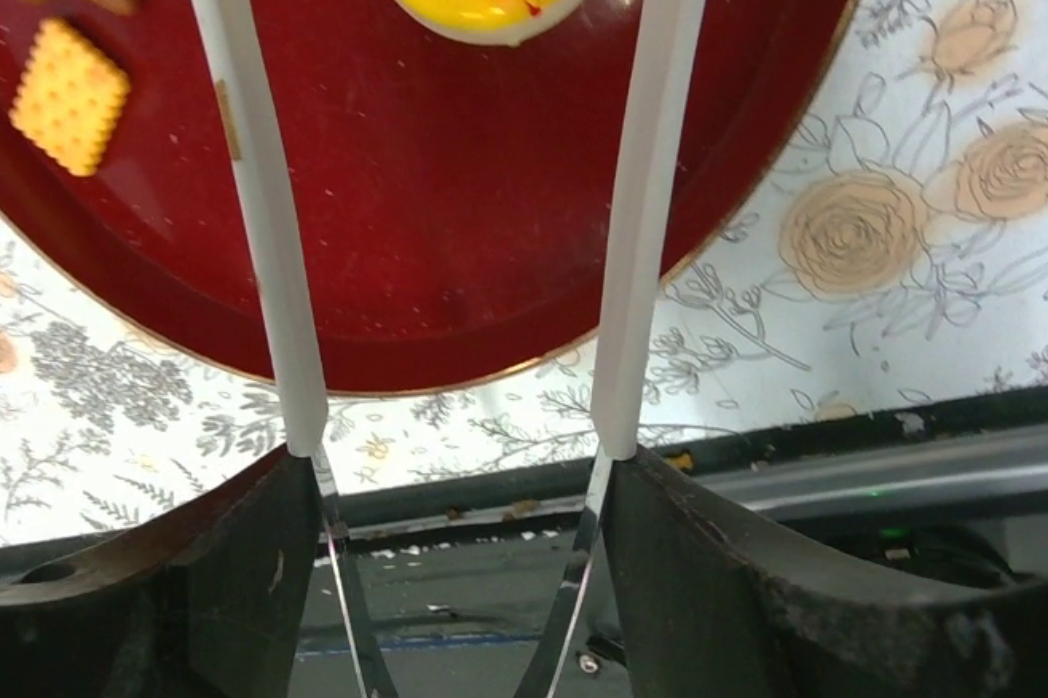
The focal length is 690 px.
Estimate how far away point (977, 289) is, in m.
0.203
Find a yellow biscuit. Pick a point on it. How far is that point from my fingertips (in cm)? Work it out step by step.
Where the fingertips would meet: pixel (460, 448), depth ≈ 14.9 cm
Yellow biscuit: pixel (75, 85), depth ≈ 23.2 cm
Ahead = object depth - fingertip depth = 23.2 - 14.9 = 8.3 cm
Right of the fingertips ≈ -13.1 cm
Down from the fingertips ≈ -11.3 cm
Straight-line distance = sqrt(ahead^2 + right^2 + down^2) = sqrt(8.3^2 + (-13.1)^2 + (-11.3)^2) = 19.2 cm
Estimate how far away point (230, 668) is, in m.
0.090
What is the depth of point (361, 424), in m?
0.291
